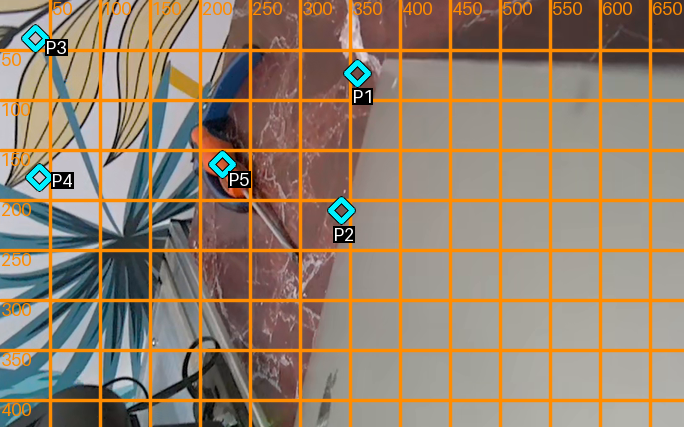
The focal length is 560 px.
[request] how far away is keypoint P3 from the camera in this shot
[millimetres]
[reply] 543 mm
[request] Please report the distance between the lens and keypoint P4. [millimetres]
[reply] 586 mm
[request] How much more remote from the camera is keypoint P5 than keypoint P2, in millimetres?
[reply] 128 mm
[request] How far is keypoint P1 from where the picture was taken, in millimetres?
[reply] 338 mm
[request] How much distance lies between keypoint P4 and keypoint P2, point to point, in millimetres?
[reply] 395 mm
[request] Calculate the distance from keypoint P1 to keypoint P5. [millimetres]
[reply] 170 mm
